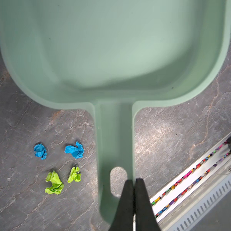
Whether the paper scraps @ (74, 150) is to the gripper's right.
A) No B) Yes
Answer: A) No
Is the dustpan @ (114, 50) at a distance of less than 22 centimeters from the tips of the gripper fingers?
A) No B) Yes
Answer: B) Yes
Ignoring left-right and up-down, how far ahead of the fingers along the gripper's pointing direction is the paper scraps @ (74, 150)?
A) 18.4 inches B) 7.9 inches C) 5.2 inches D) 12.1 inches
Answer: C) 5.2 inches
